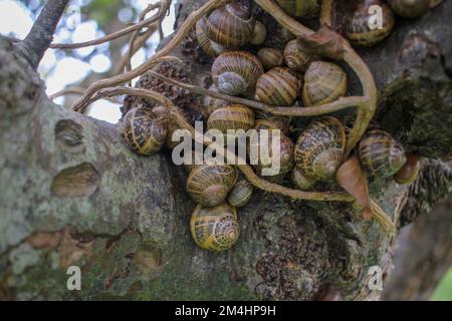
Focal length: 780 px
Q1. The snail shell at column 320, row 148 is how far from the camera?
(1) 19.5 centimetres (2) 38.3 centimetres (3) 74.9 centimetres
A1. 2

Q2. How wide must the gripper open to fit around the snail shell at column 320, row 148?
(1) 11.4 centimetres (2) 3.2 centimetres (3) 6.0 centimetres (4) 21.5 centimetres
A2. 2

